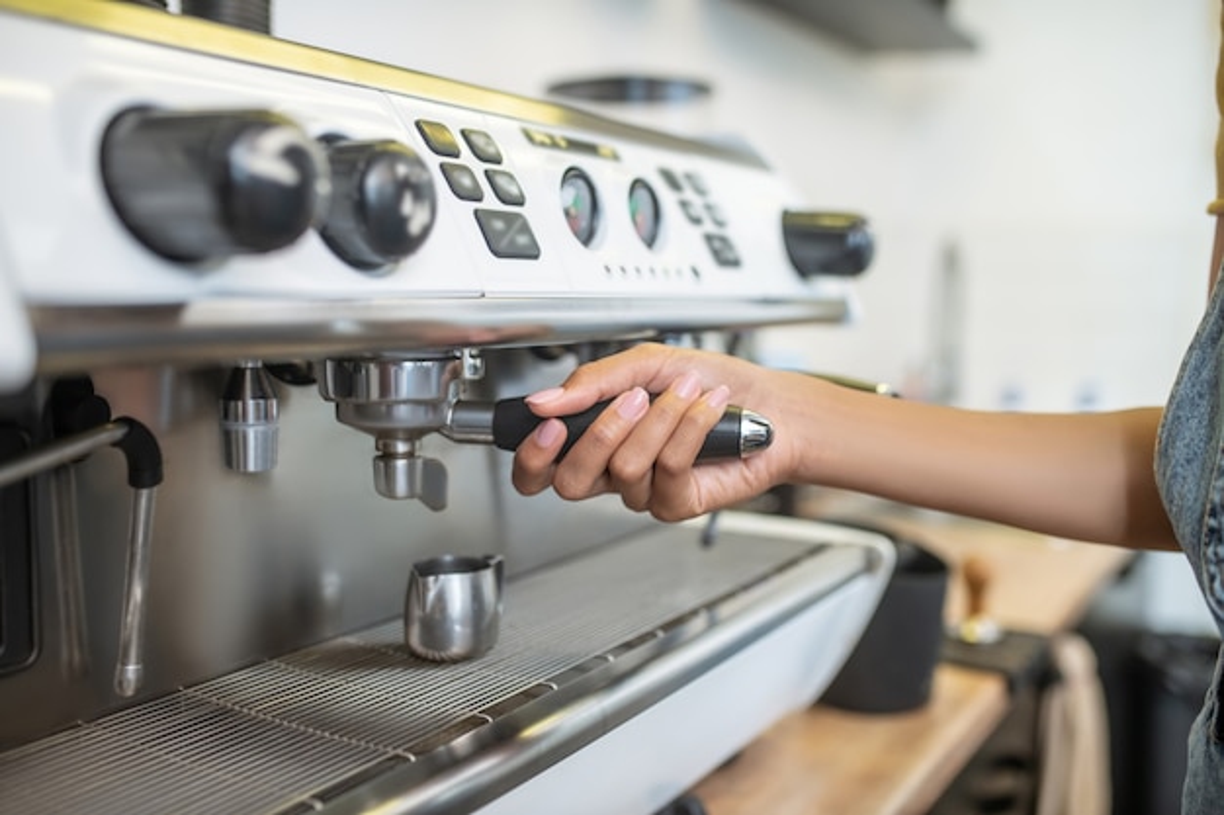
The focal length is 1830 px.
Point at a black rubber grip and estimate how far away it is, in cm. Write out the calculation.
Position in the image: (577, 423)
Edges: (493, 421), (740, 436)
Span in the image = √((740 - 493)² + (436 - 421)²) = 247 px
Real span ≈ 11.5 cm
Depth = focal length · real span / span in the image = 1830 · 11.5 / 247 = 85.2 cm
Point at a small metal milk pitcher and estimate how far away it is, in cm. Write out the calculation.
Position in the image: (454, 606)
Edges: (427, 657), (483, 556)
Span in the image = √((483 - 427)² + (657 - 556)²) = 115 px
Real span ≈ 6.0 cm
Depth = focal length · real span / span in the image = 1830 · 6.0 / 115 = 95.5 cm
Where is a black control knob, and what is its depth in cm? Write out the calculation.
Position in the image: (212, 180)
Edges: (102, 171), (327, 190)
Span in the image = √((327 - 102)² + (190 - 171)²) = 226 px
Real span ≈ 8.0 cm
Depth = focal length · real span / span in the image = 1830 · 8.0 / 226 = 64.8 cm
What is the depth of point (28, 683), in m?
0.84
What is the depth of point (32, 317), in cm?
64.2
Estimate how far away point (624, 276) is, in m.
0.92
